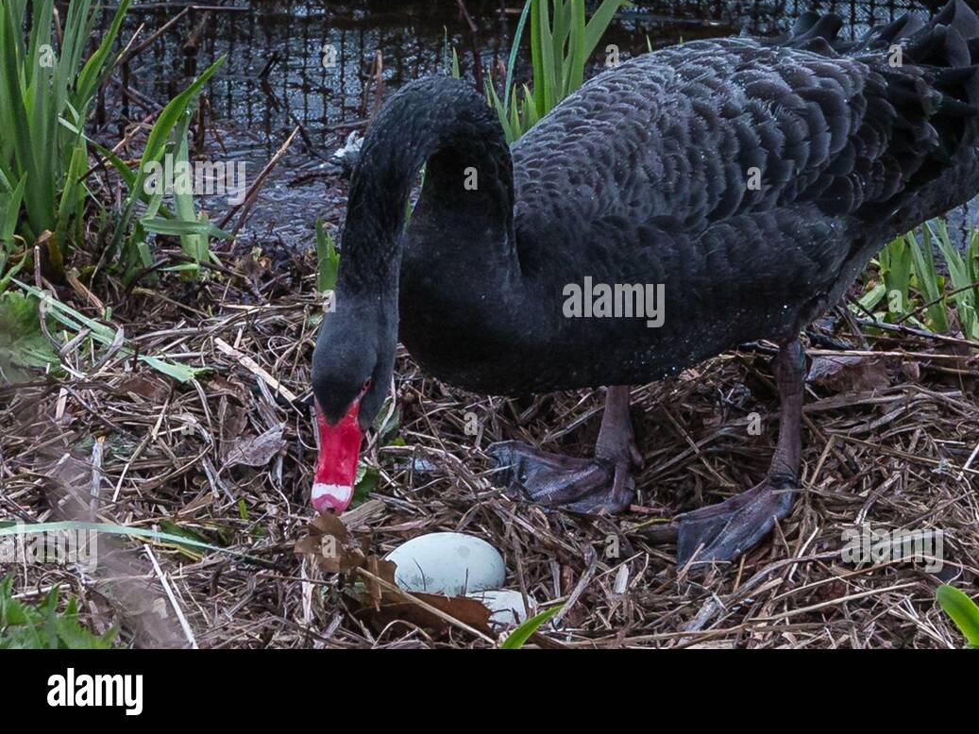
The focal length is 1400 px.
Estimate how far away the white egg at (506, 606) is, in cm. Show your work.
Edge pixels: (468, 595), (536, 608)
True size ≈ 14.5 cm
Size in the image = √((536 − 468)² + (608 − 595)²) = 69 px
Distance from the camera = focal length × true size / size in the image = 1400 × 14.5 / 69 = 294.2 cm
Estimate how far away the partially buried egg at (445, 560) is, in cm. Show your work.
Edge pixels: (384, 559), (503, 559)
True size ≈ 25.0 cm
Size in the image = 503 − 384 = 119 px
Distance from the camera = focal length × true size / size in the image = 1400 × 25.0 / 119 = 294.1 cm
